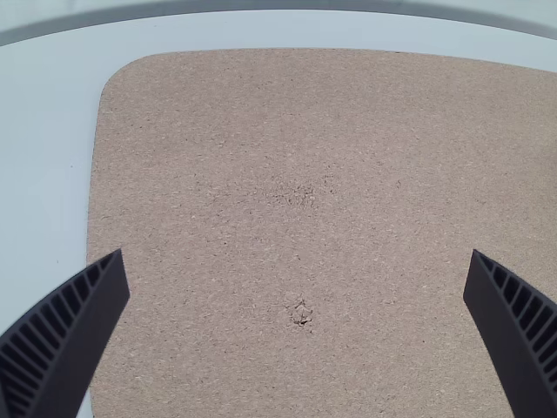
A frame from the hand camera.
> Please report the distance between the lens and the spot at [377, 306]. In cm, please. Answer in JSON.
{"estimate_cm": 26.2}
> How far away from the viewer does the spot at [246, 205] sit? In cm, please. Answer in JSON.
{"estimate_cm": 27.5}
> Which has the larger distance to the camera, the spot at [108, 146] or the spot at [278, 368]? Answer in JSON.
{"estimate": "spot at [108, 146]"}
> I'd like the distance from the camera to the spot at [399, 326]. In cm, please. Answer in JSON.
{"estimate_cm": 25.9}
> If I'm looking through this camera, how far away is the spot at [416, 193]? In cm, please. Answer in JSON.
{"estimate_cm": 29.3}
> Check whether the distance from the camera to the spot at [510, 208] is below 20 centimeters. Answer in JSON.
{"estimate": false}
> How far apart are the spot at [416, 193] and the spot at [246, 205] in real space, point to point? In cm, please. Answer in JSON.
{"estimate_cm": 10.5}
